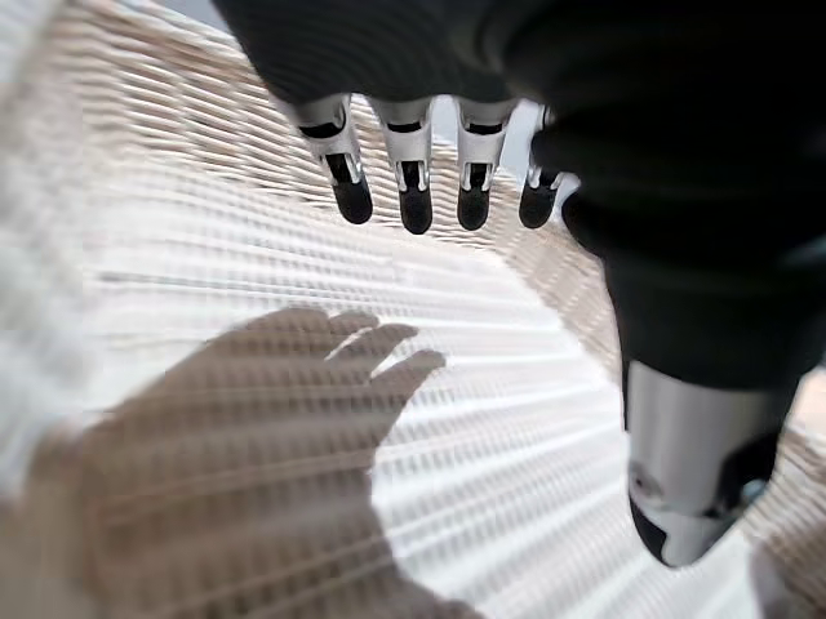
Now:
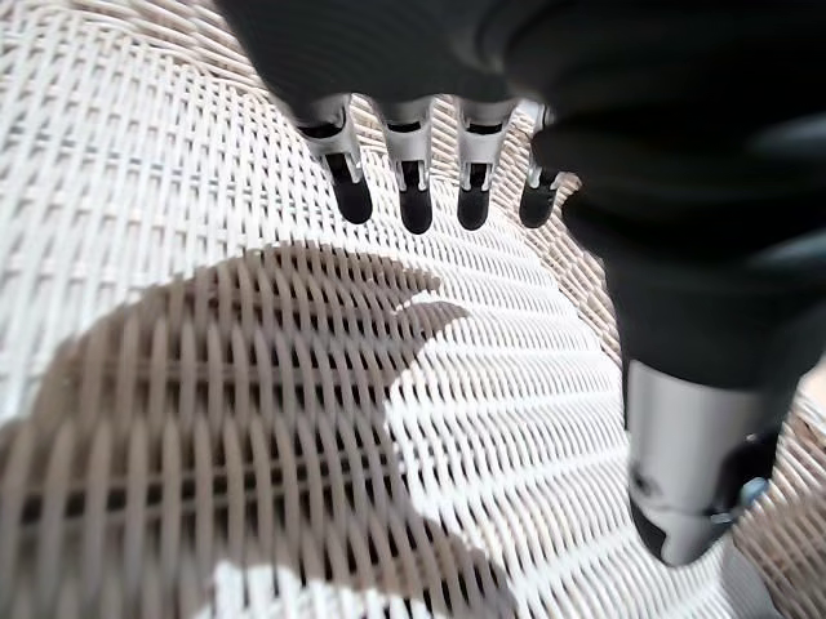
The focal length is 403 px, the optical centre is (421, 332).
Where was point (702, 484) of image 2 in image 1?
on the gripper
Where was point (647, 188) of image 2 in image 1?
on the gripper
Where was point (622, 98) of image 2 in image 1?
on the gripper
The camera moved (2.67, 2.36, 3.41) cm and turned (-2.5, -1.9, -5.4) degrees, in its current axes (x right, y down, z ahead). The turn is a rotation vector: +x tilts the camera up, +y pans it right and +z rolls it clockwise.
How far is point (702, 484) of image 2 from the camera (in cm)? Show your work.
In image 1: it moves with the camera, so can't triangulate
Estimated depth ≈ 6.4 cm
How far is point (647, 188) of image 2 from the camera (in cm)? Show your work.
In image 1: it moves with the camera, so can't triangulate
Estimated depth ≈ 4.9 cm
